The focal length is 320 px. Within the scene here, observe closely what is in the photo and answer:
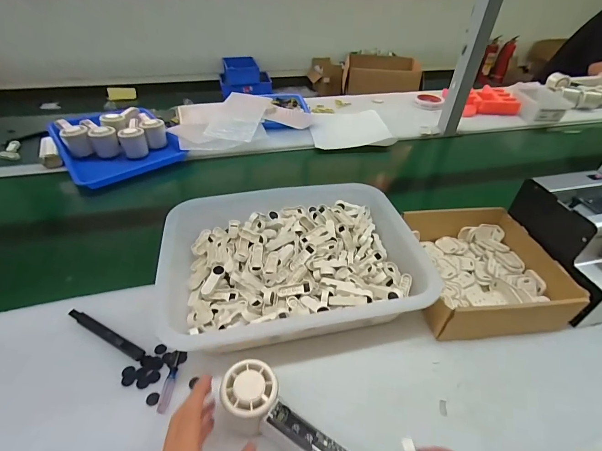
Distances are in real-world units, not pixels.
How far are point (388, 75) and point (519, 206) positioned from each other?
2.435 m

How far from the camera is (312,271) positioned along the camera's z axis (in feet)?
1.542

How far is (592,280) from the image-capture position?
0.430 m

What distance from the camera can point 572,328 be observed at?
1.497 ft

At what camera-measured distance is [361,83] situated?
2609 millimetres

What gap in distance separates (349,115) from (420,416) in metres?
0.797

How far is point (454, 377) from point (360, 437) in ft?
0.495

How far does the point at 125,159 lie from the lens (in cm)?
80.5

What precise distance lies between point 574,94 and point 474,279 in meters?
0.985

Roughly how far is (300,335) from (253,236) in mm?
170

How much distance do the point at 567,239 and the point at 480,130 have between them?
714 mm

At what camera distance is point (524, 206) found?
20.06 inches

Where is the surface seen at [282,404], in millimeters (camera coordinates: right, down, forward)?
(-20, 186, 338)

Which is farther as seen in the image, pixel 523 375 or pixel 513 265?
pixel 513 265

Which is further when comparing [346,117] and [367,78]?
[367,78]

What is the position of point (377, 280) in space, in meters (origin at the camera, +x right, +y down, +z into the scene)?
(0.105, 0.075, 0.445)

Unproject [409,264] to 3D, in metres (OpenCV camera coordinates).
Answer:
(0.157, 0.057, 0.472)

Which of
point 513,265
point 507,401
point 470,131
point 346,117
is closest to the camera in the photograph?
point 507,401

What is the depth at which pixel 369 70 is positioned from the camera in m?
2.582

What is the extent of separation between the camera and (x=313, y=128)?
35.93 inches

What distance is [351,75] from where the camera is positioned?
8.565 ft

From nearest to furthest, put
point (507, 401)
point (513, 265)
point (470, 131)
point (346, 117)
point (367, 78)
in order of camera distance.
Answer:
point (507, 401)
point (513, 265)
point (346, 117)
point (470, 131)
point (367, 78)

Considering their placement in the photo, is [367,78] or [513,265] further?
[367,78]
